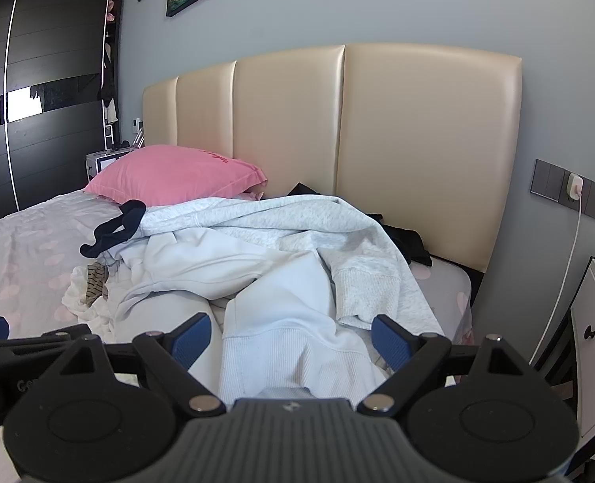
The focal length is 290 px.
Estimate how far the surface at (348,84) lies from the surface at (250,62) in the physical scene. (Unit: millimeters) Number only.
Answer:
409
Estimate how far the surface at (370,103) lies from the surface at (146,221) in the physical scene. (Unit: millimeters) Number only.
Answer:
578
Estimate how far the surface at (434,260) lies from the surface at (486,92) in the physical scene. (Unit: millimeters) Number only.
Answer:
425
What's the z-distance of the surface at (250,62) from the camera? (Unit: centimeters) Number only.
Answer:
88.0
